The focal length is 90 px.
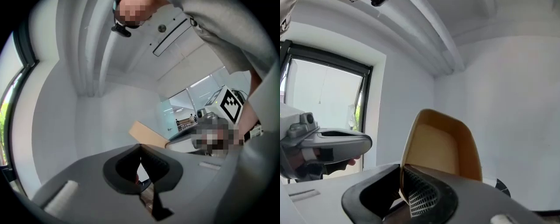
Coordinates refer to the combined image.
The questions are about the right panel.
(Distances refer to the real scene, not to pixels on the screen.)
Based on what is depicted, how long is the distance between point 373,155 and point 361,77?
862 millimetres

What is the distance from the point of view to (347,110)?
2.913 ft

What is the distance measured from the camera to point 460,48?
125.4 cm

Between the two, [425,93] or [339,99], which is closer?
[339,99]

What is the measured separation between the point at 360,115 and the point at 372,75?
45.0cm

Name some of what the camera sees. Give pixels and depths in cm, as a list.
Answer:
- tan food container (440,143): 17.0 cm

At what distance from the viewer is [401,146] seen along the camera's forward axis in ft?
2.89

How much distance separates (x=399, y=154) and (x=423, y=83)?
924mm

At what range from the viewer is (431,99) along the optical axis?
54.39 inches

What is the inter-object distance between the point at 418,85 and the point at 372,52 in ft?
2.04

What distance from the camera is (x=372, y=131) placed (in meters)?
0.72

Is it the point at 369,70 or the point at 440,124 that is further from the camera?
the point at 369,70

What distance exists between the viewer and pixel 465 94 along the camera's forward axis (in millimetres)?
1176

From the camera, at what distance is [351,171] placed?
0.75 metres

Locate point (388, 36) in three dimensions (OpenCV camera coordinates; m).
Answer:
(-0.274, -0.758, 0.754)

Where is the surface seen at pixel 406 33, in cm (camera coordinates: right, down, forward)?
(-9.1, -74.3, 74.7)

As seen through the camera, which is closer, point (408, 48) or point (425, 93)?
point (408, 48)

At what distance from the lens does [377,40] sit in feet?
2.24
